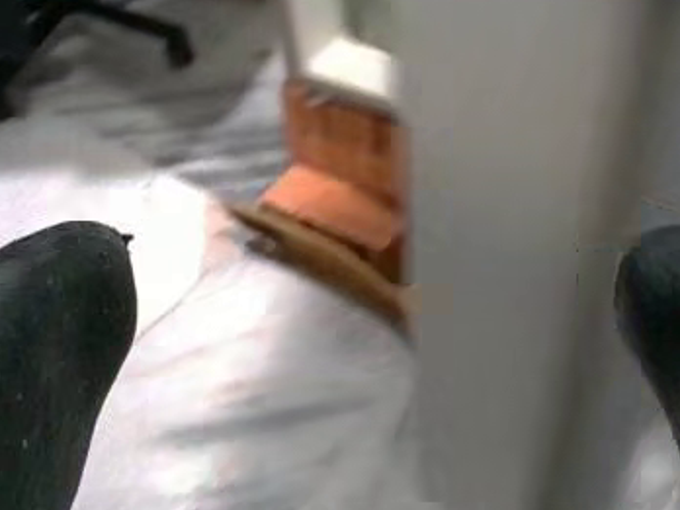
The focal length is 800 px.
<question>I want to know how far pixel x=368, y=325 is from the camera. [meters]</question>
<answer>Around 0.979 m</answer>
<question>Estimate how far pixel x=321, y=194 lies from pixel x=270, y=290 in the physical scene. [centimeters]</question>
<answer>Around 14.4 cm</answer>
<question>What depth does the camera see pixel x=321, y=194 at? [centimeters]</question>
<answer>Around 105.9 cm</answer>
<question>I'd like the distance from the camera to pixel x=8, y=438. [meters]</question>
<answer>Around 0.068 m</answer>
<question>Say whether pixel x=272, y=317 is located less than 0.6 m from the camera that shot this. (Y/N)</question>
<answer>N</answer>
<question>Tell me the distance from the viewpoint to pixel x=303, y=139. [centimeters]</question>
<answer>Around 106.9 cm</answer>
